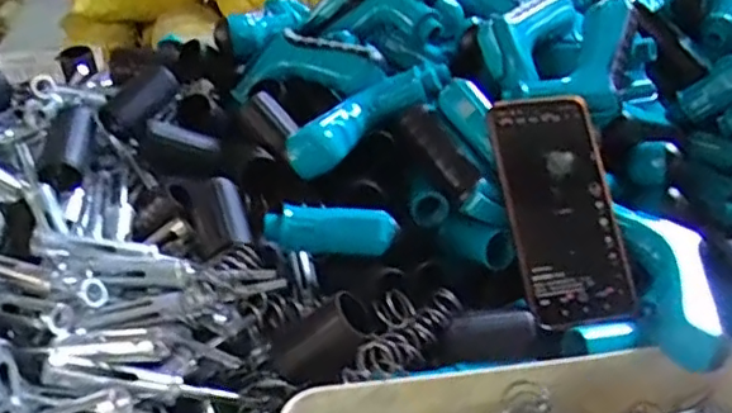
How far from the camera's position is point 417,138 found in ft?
1.782

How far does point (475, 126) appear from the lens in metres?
0.533

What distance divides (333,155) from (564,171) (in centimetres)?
16.5

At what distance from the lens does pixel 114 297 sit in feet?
1.535

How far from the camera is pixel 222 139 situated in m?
0.579

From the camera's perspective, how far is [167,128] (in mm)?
552

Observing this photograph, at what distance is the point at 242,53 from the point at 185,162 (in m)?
0.123

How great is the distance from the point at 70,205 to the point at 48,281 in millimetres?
80

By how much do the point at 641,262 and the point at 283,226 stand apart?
0.250m

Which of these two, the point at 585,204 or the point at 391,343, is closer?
the point at 391,343

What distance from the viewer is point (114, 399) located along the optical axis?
39.3 cm

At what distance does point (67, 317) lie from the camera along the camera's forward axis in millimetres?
436

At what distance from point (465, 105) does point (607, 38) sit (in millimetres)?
130

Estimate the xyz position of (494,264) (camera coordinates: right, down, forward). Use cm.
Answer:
(9.1, 4.1, 50.9)

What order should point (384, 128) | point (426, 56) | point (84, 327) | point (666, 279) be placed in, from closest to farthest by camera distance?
point (84, 327) < point (666, 279) < point (384, 128) < point (426, 56)

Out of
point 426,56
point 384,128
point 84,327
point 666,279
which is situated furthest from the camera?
point 426,56

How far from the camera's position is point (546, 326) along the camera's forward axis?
0.475m

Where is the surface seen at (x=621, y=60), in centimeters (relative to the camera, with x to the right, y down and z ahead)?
(19.5, -11.2, 55.1)

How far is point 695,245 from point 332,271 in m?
0.251

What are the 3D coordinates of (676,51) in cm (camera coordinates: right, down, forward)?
(28.8, -14.4, 66.8)

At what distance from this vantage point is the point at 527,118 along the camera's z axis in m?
0.516

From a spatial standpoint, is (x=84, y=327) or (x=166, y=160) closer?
(x=84, y=327)
